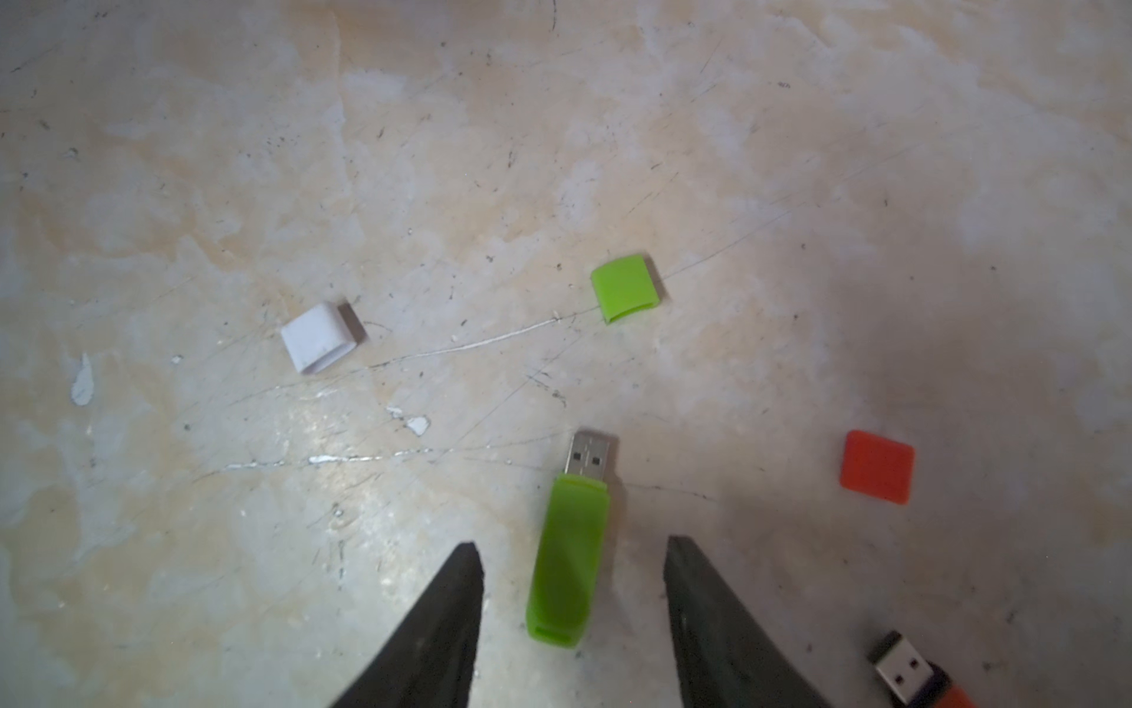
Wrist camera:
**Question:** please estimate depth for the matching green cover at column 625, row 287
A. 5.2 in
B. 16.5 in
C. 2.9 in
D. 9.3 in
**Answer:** A. 5.2 in

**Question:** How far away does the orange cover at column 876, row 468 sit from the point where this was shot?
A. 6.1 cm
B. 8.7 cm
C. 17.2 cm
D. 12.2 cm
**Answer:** D. 12.2 cm

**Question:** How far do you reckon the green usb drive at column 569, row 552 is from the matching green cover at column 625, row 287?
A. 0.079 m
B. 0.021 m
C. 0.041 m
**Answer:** A. 0.079 m

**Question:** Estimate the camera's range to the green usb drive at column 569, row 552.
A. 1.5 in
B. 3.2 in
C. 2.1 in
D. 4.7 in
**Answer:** D. 4.7 in

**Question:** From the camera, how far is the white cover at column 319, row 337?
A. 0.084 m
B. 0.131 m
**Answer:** B. 0.131 m

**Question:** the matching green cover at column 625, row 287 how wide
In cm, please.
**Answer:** 1.9 cm

